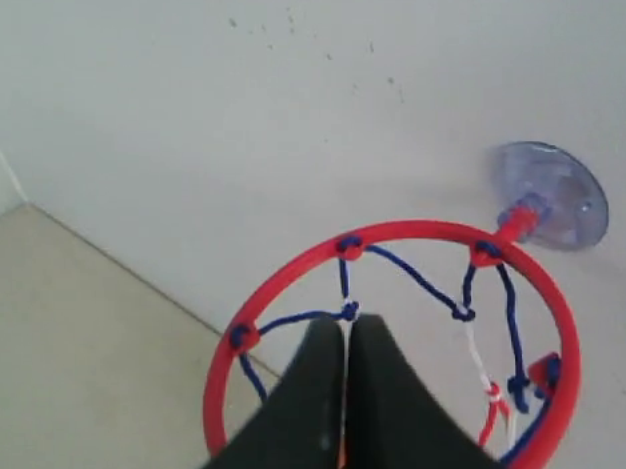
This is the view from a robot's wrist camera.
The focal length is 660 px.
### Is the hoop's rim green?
No, the hoop's rim is red.

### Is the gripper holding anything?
It doesn't clearly hold anything, though something orange is partly visible behind its fingers.

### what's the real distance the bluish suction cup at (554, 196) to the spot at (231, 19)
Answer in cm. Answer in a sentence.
The segment joining the bluish suction cup at (554, 196) and the spot at (231, 19) has a length of 15.3cm.

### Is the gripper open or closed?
Closed, or very nearly so.

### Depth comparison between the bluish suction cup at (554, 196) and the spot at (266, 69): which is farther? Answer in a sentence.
Between the bluish suction cup at (554, 196) and the spot at (266, 69), the one lying at greater depth is the spot at (266, 69).

